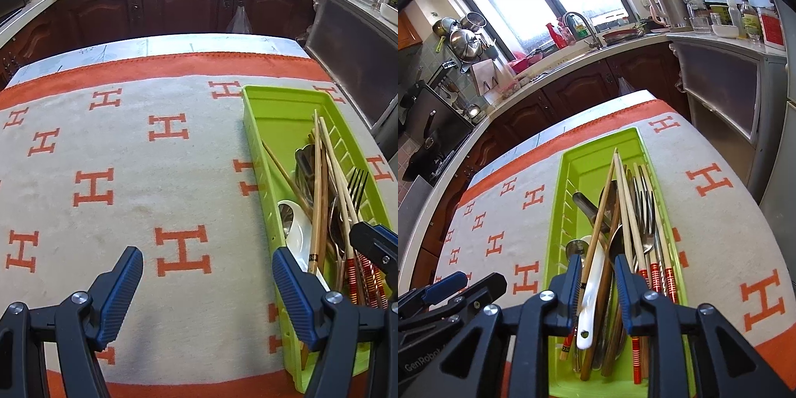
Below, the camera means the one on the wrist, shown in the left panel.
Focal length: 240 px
The tabletop near (152, 44) vs pixel (320, 102): how much deeper into the scene is the first? (Unit: mm)
approx. 133 mm
Please report the distance between the lens and the cream blanket near (136, 181). (Unit: mm)
approx. 240 mm
In the actual world, the cream blanket near (136, 181) is how far from the tabletop near (152, 44)? (Unit: mm)
approx. 327 mm
What is the distance between the camera and pixel (38, 343)? (Unit: mm)
approx. 65 mm
Tell me the distance from the viewpoint to pixel (12, 252). (Unit: mm)
approx. 196 mm
How far off is pixel (349, 303) from whoever took this picture? (Unit: mm)
approx. 68 mm
